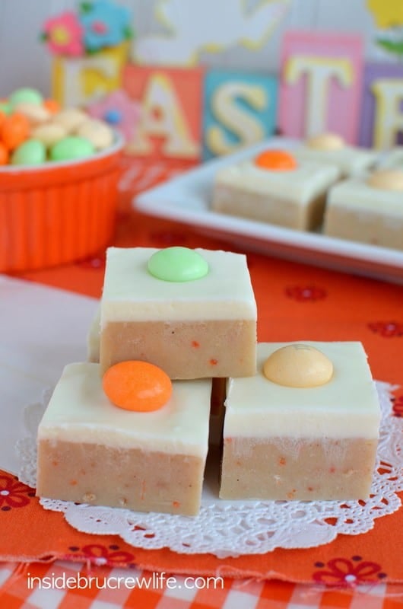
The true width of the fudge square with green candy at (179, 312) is 0.036 metres.
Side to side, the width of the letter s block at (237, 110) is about 0.034 metres.
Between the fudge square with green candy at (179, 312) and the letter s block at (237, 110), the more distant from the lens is the letter s block.
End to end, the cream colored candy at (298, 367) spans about 0.016 metres.
